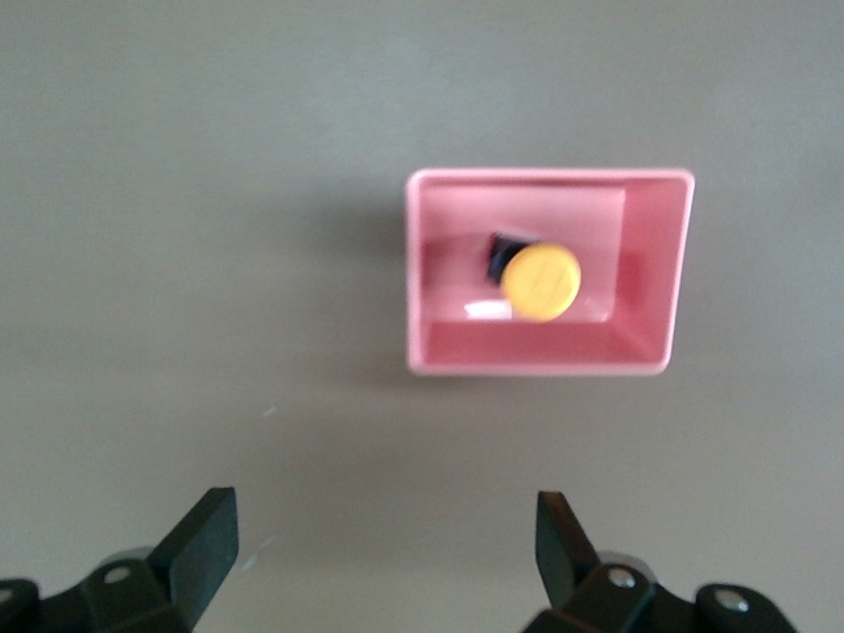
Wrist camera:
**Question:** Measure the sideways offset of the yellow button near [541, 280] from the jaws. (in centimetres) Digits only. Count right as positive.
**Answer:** +7.1

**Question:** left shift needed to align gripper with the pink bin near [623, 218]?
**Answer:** no

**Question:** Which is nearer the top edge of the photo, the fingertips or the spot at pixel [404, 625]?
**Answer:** the fingertips

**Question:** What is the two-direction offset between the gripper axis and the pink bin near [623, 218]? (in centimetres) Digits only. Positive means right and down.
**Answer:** [+14.0, -10.5]

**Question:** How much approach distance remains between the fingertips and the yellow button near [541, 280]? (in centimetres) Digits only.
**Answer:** 10.3

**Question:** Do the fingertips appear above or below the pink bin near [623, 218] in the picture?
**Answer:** below

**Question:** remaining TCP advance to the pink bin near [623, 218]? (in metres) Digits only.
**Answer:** 0.176

